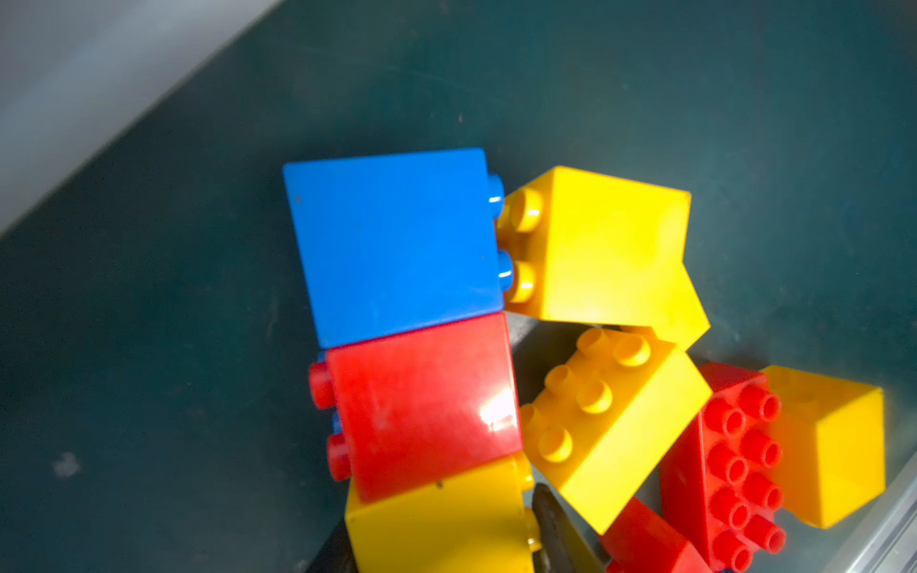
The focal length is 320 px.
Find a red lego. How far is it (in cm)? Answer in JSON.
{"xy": [421, 401], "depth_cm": 6.8}
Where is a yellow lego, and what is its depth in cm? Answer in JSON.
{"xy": [436, 525], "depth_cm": 7.1}
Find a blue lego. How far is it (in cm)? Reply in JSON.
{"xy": [397, 242], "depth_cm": 6.4}
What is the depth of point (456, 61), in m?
0.09
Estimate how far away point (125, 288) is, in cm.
7.9
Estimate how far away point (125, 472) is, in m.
0.08
